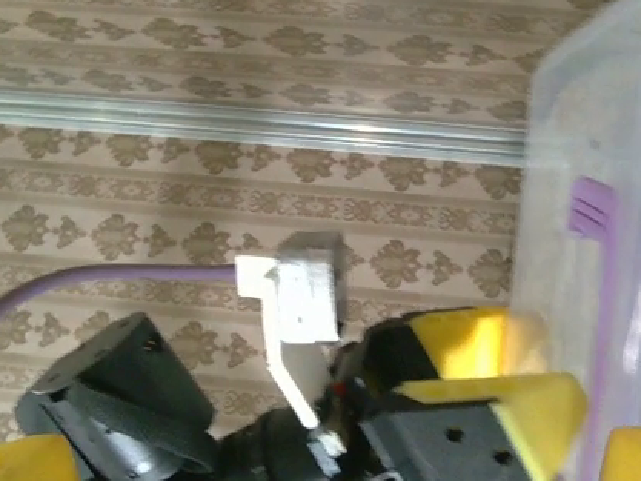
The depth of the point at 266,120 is 85 centimeters.
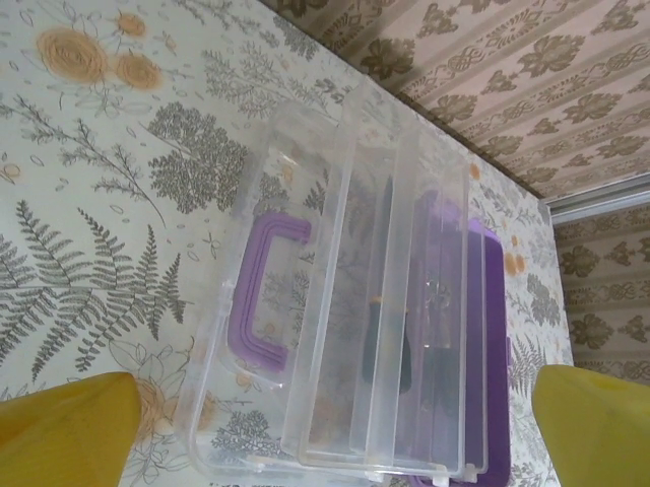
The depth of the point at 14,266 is 22 centimeters.
